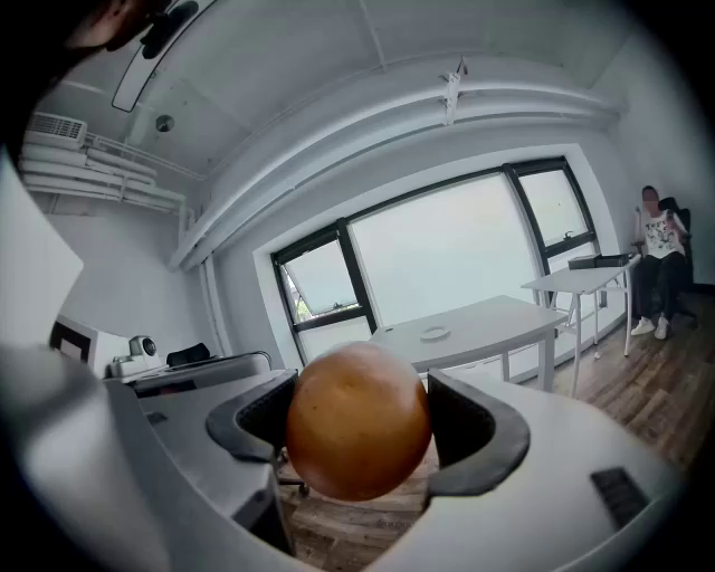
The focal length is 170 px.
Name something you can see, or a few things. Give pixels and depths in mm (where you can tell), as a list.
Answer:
- person (659, 258)
- plate (435, 334): 726 mm

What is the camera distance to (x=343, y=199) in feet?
3.989

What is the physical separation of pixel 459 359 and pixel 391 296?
3.321ft

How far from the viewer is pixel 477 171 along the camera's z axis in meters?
1.132

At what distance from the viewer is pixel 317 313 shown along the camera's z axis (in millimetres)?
1979

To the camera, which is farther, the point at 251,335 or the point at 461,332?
the point at 251,335

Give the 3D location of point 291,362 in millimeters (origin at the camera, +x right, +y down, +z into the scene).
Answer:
(-702, 786, 1578)

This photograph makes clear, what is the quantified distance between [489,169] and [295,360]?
264.6cm

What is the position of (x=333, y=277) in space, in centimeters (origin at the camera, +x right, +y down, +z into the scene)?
(-27.4, -8.7, 175.7)

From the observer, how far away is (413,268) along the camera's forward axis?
1.423 m

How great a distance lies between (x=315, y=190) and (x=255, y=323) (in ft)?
4.645

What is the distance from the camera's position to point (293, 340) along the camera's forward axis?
1.716 metres

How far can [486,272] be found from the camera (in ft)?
4.070

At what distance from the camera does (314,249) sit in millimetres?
1630

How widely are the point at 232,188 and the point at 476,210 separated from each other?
6.357 ft

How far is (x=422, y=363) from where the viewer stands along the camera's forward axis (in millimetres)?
539

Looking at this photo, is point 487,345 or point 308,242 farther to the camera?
point 308,242

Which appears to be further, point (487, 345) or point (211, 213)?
point (211, 213)
